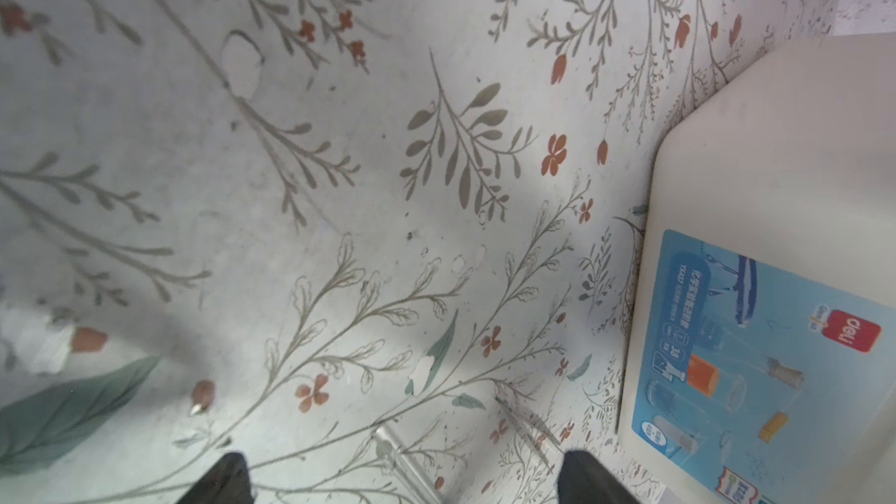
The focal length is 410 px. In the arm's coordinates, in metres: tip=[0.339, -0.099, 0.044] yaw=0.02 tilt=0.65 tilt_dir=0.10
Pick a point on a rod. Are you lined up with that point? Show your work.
Rod: at (406, 468)
Spot straight below the gripper: (319, 369)
Offset right in the image ≈ 0.035 m
Offset up in the image ≈ -0.068 m
Image right, in the arm's axes = (cos(yaw), sin(yaw)) = (cos(0.02), sin(0.02)) = (1.000, 0.020)
Image up, in the arm's axes = (-sin(yaw), cos(yaw)) = (-0.020, 1.000)
Move = offset right * image right + offset up * image up = 0.035 * (1.000, 0.020) + (-0.068) * (-0.020, 1.000) = (0.036, -0.067) m
New position = tip + move = (0.339, -0.099) + (0.036, -0.067) = (0.375, -0.166) m
Distance to move = sqrt(0.036^2 + (-0.067)^2) = 0.076 m
Lined up (within 0.02 m)? 0.076 >= 0.02, so no
